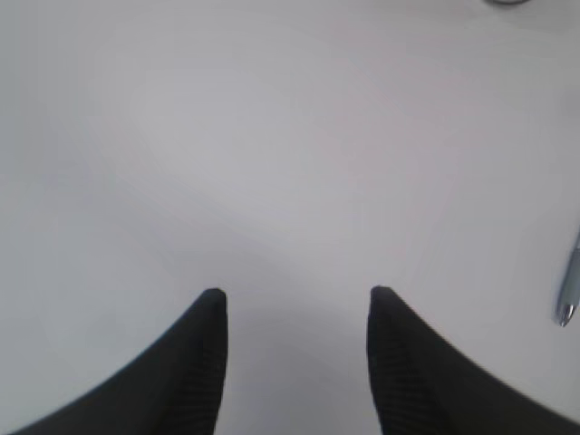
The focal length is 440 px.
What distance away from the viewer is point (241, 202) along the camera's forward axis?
29.0 cm

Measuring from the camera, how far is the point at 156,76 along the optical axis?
28.6cm

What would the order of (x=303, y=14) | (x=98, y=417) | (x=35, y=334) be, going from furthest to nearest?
(x=303, y=14) → (x=35, y=334) → (x=98, y=417)

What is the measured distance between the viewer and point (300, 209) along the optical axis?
29.4cm

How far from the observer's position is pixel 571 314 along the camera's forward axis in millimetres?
307

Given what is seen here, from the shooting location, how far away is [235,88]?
292 millimetres

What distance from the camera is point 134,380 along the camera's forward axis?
3.00 inches

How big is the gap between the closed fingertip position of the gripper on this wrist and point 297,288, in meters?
0.174

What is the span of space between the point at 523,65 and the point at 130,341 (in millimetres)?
323

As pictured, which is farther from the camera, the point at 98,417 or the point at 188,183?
the point at 188,183

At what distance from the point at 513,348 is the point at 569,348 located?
0.139 ft

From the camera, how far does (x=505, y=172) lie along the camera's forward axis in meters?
0.313

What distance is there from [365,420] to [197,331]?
243 millimetres

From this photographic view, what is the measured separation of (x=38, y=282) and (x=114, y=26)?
16.6cm

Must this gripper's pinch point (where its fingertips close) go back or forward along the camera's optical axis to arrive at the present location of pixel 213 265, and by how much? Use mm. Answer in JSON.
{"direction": "forward", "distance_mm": 166}

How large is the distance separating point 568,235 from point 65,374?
1.133ft

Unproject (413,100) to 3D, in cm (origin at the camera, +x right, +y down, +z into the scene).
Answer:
(8.5, -7.0, 30.6)

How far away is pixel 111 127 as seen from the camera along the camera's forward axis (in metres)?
0.282

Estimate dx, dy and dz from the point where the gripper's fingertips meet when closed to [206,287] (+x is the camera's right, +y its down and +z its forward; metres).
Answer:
(-0.056, 0.023, 0.165)

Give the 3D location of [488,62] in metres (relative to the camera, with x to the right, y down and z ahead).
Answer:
(0.139, -0.098, 0.314)

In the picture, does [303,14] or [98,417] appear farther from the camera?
[303,14]

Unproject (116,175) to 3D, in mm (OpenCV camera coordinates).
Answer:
(-109, -17, 281)

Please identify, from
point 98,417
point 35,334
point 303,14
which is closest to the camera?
point 98,417

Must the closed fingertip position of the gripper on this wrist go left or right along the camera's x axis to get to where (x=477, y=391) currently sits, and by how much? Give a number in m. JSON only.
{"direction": "right", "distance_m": 0.028}

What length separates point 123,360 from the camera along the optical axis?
0.913 ft

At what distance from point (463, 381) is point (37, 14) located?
31.2 centimetres
